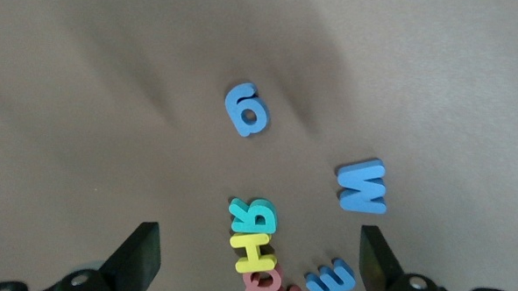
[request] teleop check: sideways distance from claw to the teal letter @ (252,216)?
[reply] Left 1.2 cm
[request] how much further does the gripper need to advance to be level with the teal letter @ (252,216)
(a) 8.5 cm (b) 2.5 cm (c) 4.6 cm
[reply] a
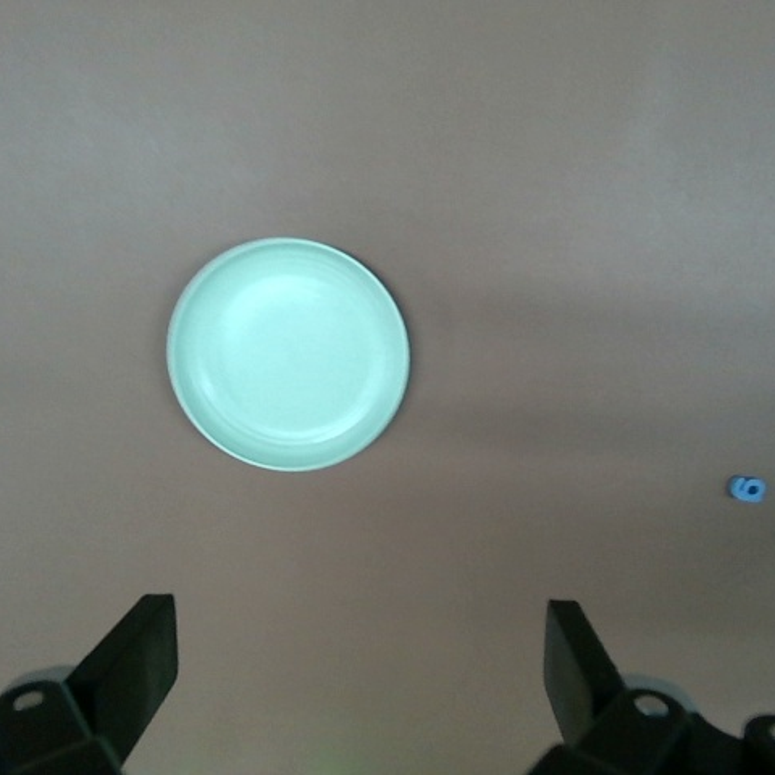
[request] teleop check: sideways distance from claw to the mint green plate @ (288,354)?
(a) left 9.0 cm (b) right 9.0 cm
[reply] a
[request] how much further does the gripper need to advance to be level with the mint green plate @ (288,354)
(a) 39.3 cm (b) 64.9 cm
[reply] a
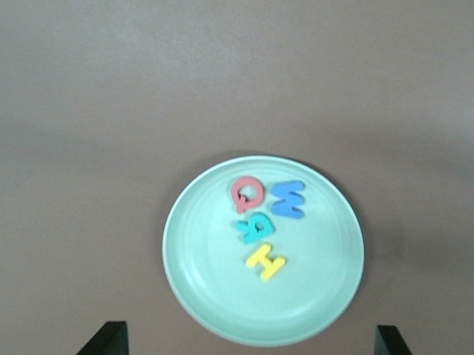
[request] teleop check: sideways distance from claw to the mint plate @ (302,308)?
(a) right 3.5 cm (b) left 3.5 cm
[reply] a
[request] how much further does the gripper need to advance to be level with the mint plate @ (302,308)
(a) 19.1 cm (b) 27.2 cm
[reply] b
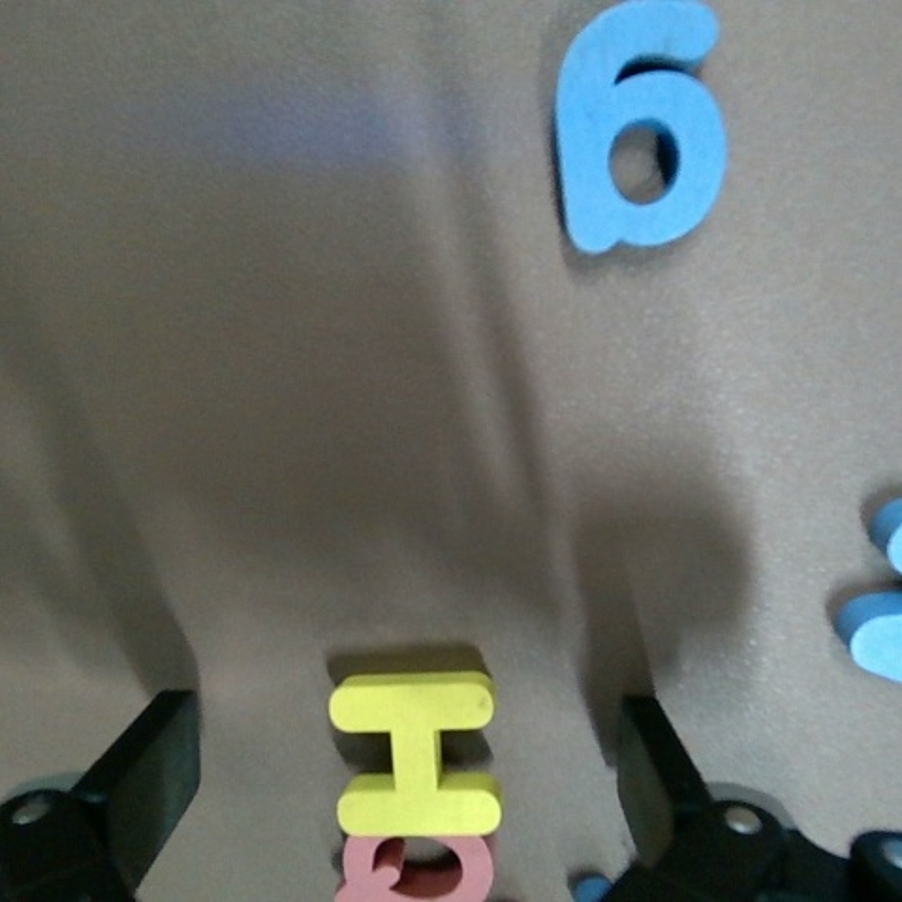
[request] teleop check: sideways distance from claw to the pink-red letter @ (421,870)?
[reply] Right 0.3 cm
